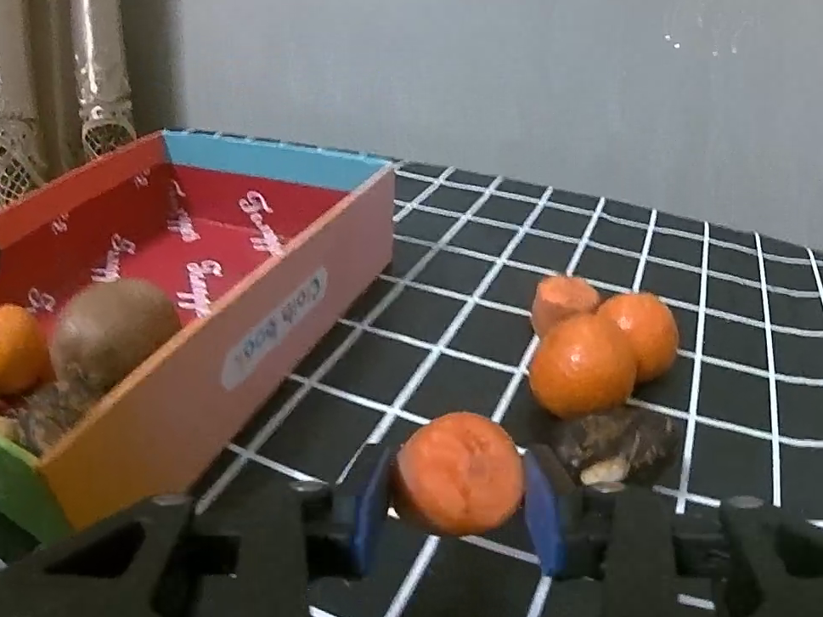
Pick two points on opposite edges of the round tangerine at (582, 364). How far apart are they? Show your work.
Actual size: about 4.1 cm
Opposite edges: (529, 377), (632, 352)
Size in the image = sqrt((632 - 529)^2 + (377 - 352)^2) = 106 px
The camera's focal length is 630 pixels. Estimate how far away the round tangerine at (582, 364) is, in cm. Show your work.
Depth = focal length * actual size / size in the image = 630 * 4.1 / 106 = 24.4 cm
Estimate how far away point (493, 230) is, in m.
0.399
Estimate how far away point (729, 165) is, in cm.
44.2
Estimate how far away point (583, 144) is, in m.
0.483
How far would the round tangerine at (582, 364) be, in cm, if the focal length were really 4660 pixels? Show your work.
Depth = focal length * actual size / size in the image = 4660 * 4.1 / 106 = 180.2 cm
